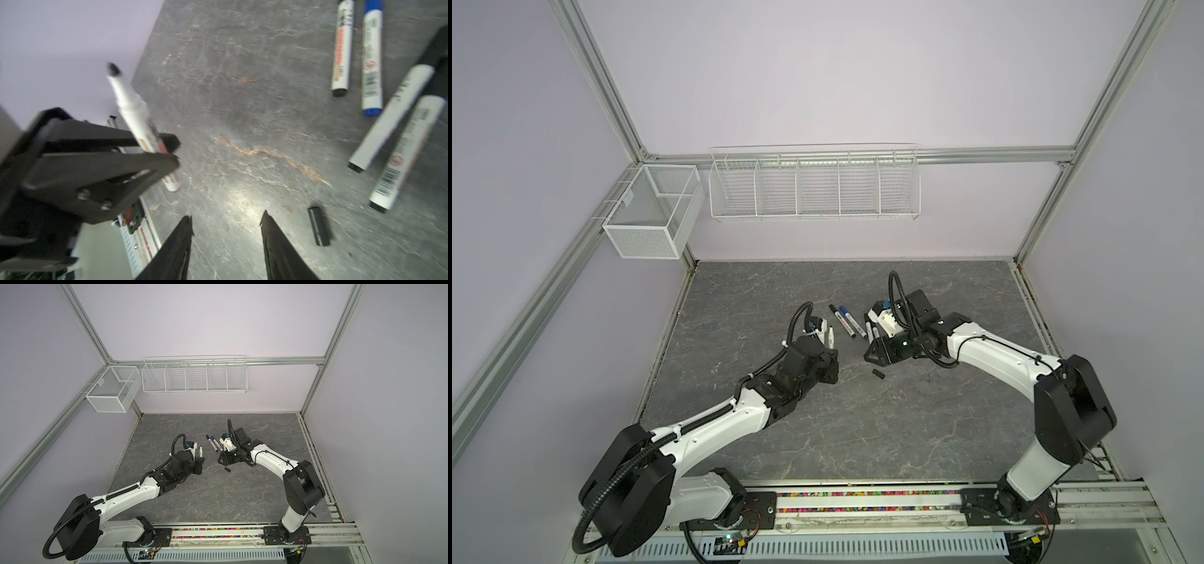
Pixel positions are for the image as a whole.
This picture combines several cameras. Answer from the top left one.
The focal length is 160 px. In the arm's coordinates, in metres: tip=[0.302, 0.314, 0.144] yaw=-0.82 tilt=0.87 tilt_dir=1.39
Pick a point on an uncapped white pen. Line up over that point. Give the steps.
Uncapped white pen: at (128, 97)
Where the gripper would land: (284, 193)
Error right in the picture: about -0.031 m
Error up in the picture: about 0.067 m
Picture right, in the arm's axes = (cos(yaw), sin(yaw)) = (cos(-0.82), sin(-0.82)) = (0.682, -0.731)
Picture up, in the arm's axes = (-sin(yaw), cos(yaw)) = (0.731, 0.682)
Move = error right * picture right + error up * picture up = -0.031 * (0.682, -0.731) + 0.067 * (0.731, 0.682) = (0.028, 0.068) m
Target = tip + move = (0.302, 0.314) + (0.028, 0.068) = (0.330, 0.382) m
Length of the move = sqrt(0.028^2 + 0.068^2) = 0.074 m
Lined up before moving (within 0.02 m)? 0.074 >= 0.02, so no
